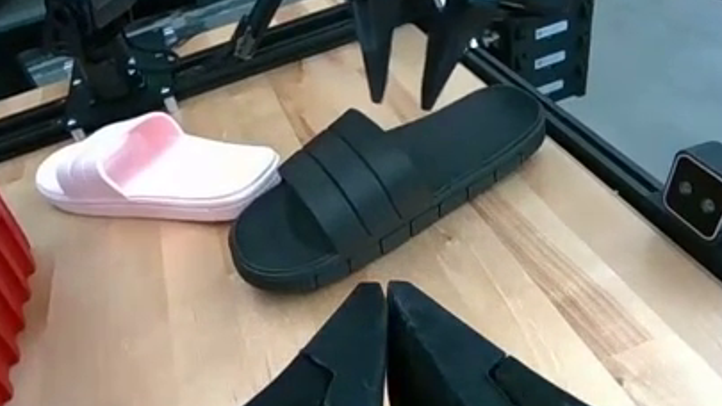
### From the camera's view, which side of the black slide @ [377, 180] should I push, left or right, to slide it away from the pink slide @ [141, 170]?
left

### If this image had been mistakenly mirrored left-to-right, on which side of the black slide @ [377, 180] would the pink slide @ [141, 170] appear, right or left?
right

